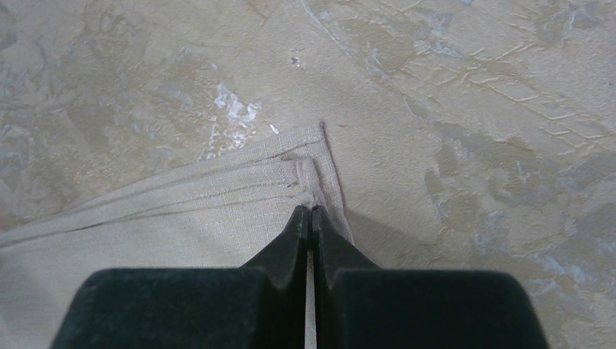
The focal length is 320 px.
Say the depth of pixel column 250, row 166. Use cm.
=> Roughly 16.9 centimetres
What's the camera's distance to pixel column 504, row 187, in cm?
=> Roughly 14.4 centimetres
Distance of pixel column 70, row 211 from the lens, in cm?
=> Roughly 19.4 centimetres
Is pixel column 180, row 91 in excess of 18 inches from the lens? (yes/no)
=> No
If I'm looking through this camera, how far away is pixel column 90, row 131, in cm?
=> Roughly 19.2 centimetres
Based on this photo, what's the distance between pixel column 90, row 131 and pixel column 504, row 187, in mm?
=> Roughly 232 millimetres
